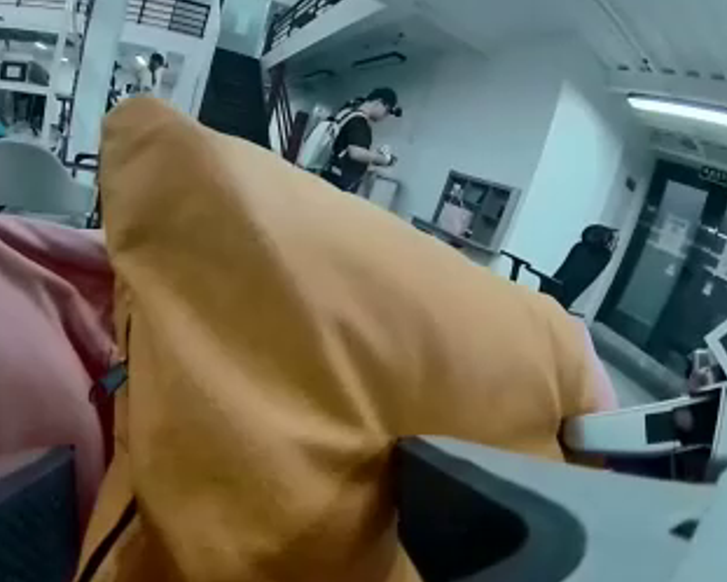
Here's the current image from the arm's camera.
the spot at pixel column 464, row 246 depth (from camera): 3362 mm
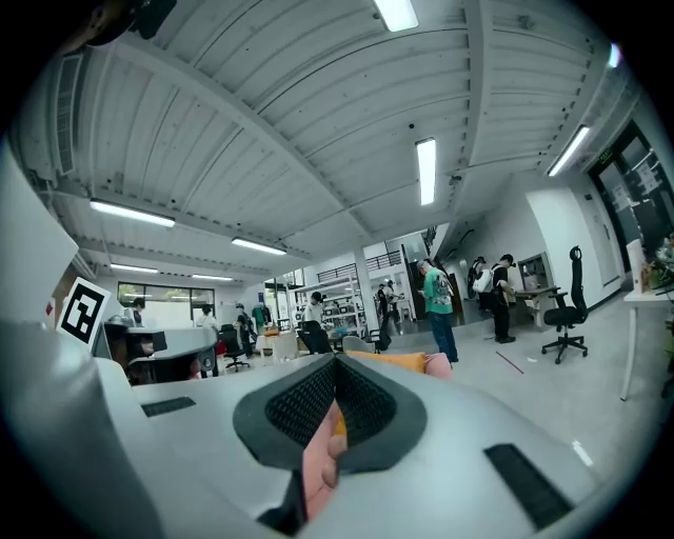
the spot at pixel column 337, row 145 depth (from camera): 1501 mm
